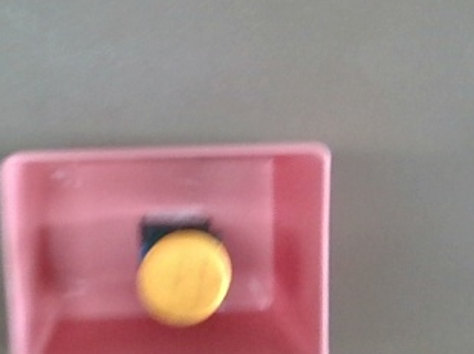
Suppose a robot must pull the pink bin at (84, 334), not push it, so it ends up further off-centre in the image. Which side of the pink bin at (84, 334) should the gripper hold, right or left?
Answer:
left
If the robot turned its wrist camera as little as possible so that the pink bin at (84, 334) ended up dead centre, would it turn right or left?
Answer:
left
